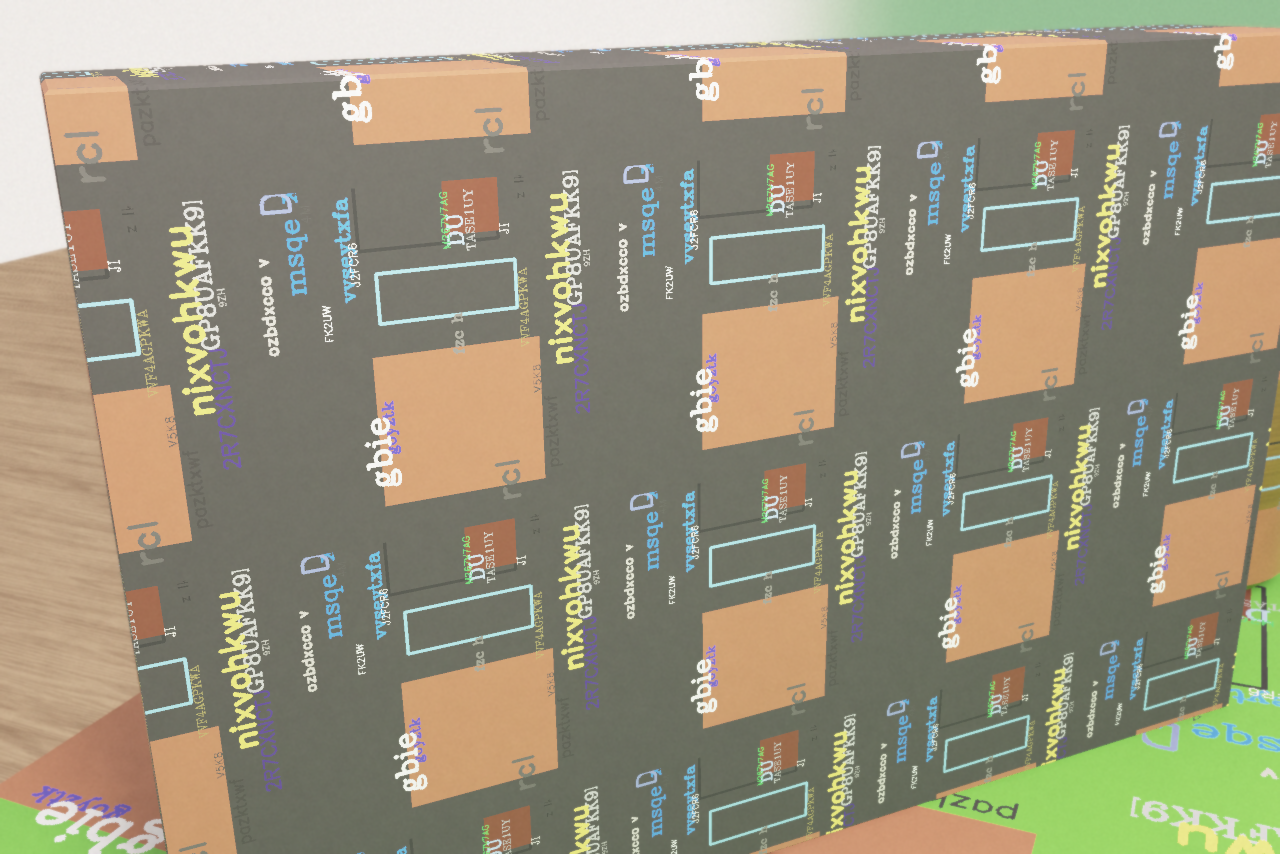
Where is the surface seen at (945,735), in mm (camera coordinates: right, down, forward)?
(82, 83, 350)

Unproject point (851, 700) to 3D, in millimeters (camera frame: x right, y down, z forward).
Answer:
(54, 70, 332)

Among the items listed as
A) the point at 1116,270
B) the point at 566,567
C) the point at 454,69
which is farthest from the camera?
the point at 1116,270

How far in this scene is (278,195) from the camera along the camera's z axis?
0.236 meters

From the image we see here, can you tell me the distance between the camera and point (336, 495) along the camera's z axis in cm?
25.8

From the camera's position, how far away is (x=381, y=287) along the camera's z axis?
24.9 centimetres

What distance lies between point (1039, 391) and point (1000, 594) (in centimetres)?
5.6

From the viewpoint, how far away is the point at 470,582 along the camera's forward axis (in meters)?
0.276

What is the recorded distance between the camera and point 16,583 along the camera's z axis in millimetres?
2410

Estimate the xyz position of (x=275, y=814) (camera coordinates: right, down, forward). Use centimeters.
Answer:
(-7.7, 8.1, 27.3)

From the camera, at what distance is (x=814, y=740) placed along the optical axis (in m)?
0.331

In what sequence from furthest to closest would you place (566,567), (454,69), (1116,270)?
(1116,270) → (566,567) → (454,69)

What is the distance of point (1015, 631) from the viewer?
0.350 m

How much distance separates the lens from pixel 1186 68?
31.6 cm

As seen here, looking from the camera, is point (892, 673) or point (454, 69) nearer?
point (454, 69)

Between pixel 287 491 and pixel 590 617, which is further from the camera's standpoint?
pixel 590 617

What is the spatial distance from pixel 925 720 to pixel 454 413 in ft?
0.532

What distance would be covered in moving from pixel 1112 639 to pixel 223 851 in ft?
0.795

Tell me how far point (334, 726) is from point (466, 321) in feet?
0.296

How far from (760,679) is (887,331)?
0.295 feet

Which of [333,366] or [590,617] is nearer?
[333,366]

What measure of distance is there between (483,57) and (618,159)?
43 mm

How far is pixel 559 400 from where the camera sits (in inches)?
10.71
